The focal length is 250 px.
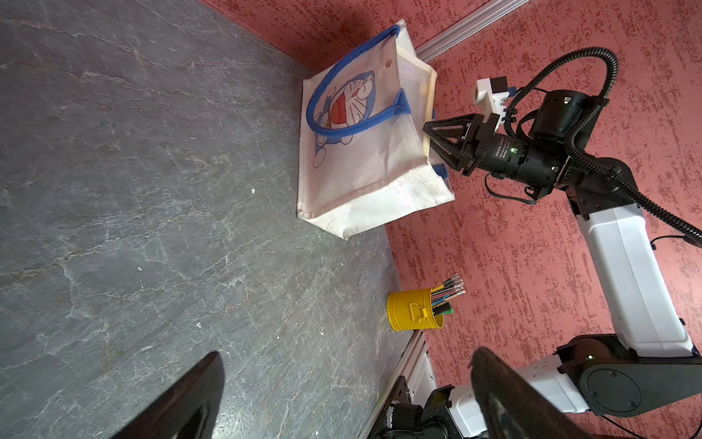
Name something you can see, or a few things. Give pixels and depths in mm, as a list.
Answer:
- canvas bag (361,160): 399 mm

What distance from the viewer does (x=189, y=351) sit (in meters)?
0.258

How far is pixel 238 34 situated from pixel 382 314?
2.022ft

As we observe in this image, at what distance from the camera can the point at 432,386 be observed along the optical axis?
2.513ft

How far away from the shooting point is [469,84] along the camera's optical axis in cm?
68.0

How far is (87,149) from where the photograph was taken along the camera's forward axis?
228mm

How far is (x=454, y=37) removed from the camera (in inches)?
26.12

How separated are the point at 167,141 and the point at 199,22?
20.5 cm

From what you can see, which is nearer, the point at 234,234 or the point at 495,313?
the point at 234,234

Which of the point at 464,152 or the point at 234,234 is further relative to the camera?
the point at 464,152

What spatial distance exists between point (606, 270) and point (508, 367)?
0.375 metres

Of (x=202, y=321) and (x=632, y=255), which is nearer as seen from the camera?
(x=202, y=321)

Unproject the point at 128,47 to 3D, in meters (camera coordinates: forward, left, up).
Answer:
(0.278, 0.249, 0.180)

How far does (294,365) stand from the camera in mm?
365

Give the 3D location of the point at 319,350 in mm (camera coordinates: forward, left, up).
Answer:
(414, 51, -202)

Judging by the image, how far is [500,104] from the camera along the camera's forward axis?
399 mm

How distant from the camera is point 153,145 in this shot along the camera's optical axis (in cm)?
27.6

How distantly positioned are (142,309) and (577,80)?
0.872m
